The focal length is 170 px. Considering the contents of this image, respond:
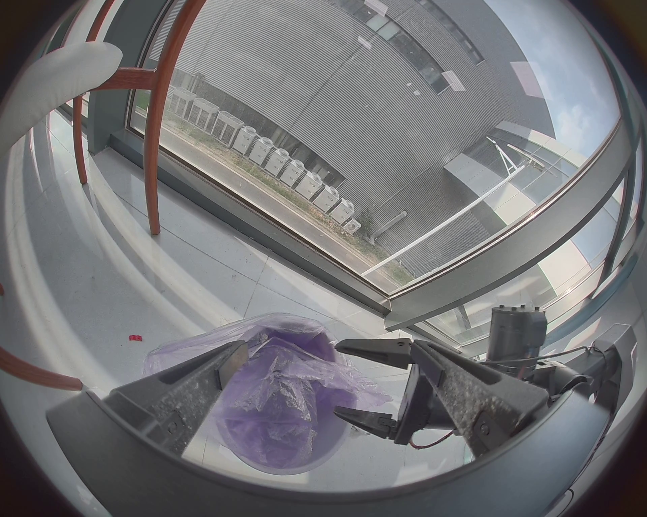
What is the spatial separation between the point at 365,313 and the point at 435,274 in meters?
0.368

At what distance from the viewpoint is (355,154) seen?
42.3cm

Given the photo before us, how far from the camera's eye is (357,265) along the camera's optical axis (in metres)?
0.723

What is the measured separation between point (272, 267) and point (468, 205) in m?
0.697

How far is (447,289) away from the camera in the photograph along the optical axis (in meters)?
0.629

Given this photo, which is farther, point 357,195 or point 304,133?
point 357,195

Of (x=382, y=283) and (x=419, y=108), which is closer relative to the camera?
(x=419, y=108)

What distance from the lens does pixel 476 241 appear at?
1.871 ft

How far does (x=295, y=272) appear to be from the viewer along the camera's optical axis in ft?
2.048

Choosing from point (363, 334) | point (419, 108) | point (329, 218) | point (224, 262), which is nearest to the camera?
point (419, 108)

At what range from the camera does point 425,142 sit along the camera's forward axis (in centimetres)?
37.0

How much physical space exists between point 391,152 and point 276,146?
0.311m

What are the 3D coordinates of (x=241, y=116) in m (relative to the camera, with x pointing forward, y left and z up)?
(0.361, 0.218, 0.380)

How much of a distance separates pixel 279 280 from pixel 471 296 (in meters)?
0.720

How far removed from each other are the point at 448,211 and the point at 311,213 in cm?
46.2

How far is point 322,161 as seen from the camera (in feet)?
1.462

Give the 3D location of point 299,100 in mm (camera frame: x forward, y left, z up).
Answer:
(333, 57, 386)

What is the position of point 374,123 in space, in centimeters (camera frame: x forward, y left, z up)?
(35.9, -12.7, 33.6)

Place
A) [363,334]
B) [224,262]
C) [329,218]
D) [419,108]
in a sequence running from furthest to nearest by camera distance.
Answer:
1. [363,334]
2. [329,218]
3. [224,262]
4. [419,108]

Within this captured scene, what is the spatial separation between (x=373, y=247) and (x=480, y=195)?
1.392 ft

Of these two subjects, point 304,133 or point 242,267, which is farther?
point 242,267

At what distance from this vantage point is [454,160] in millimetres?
385

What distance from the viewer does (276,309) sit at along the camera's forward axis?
19.78 inches
